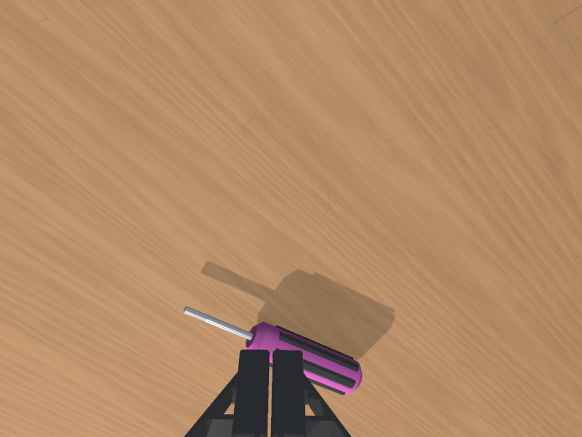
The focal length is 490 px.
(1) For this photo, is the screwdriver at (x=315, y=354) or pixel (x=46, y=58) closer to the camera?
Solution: Pixel (x=46, y=58)
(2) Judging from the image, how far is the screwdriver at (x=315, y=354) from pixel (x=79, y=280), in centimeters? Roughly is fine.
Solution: 11 centimeters
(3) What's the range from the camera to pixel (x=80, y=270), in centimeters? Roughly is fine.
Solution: 21 centimeters
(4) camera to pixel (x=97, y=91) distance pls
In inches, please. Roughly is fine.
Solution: 7 inches
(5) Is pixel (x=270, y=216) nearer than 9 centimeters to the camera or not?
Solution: Nope
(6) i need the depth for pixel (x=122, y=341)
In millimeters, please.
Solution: 229 millimeters
